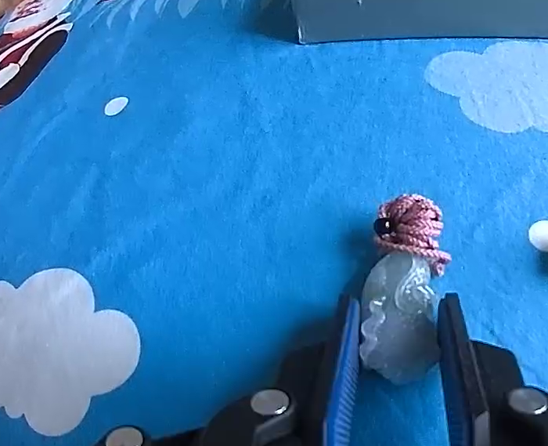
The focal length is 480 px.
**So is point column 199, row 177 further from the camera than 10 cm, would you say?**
yes

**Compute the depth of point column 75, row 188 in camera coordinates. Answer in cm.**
19.2

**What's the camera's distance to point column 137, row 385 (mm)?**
136

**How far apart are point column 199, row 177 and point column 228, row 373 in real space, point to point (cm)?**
7.6

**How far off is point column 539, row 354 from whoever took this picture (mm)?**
113

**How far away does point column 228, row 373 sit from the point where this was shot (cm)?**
13.2

